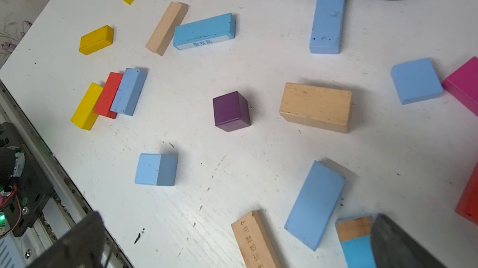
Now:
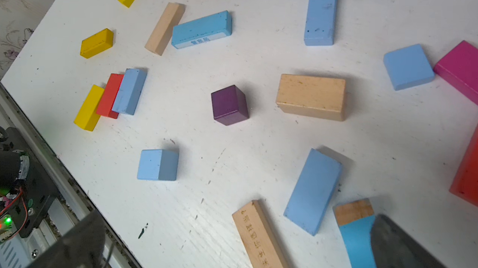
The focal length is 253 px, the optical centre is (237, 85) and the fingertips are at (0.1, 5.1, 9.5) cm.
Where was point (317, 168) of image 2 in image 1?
[320, 180]
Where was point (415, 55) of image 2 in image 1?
[424, 69]
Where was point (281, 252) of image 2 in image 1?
[280, 265]
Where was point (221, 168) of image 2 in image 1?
[221, 175]
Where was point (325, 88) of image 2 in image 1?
[330, 99]
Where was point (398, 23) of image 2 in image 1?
[407, 35]
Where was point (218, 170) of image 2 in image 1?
[218, 177]
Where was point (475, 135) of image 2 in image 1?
out of view
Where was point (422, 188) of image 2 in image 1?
[427, 206]
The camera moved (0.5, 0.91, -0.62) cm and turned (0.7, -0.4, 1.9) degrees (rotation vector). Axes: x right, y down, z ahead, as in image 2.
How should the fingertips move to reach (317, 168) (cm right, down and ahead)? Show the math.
Same point in image 1: (320, 180)
Lens distortion: small
Corrected for the turn = (320, 180) rotated by (-0.7, 0.4, -1.9) degrees = (326, 181)
Disparity in y = 181 − 168 = 13 px
Pixels from centre = 181 − 85 = 96 px
Depth = (focal length × move down − pixels from centre × move ahead) / disparity = (253 × 0.91 − 96 × (-0.62)) / 13 = (230.23 − (-59.52)) / 13 = 289.75 / 13 = 22.3 cm
Right of the camera ≈ 7.0 cm
Down from the camera ≈ 6.8 cm
Offset = (right, down, depth) − fingertips = (7.0, 6.8, 22.3) − (0.1, 5.1, 9.5) = (6.9, 1.7, 12.8) cm
Would closing now pinch that exact spot? no
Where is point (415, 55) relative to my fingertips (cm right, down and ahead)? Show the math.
Same point in image 1: (424, 69)
Lens distortion: small, but non-square pixels can throw off triangulation
Estimated depth ≈ 22.0 cm
Right of the camera ≈ 15.5 cm
Down from the camera ≈ -2.4 cm
Offset = (right, down, depth) − fingertips = (15.5, -2.4, 22.0) − (0.1, 5.1, 9.5) = (15.4, -7.5, 12.5) cm
Would closing now pinch that exact spot? no
